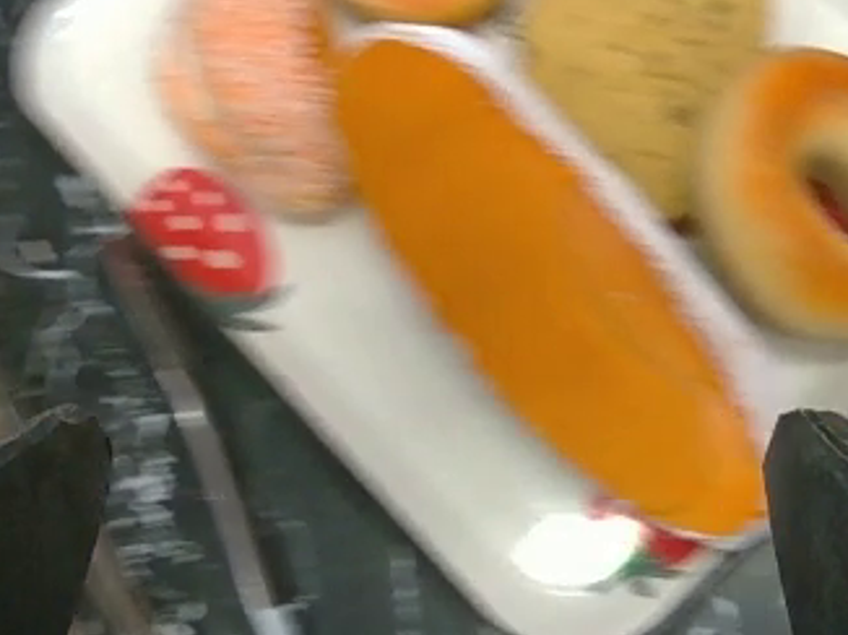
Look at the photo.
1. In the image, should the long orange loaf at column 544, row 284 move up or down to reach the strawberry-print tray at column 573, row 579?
Down
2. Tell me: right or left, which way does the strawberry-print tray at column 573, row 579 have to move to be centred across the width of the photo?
Left
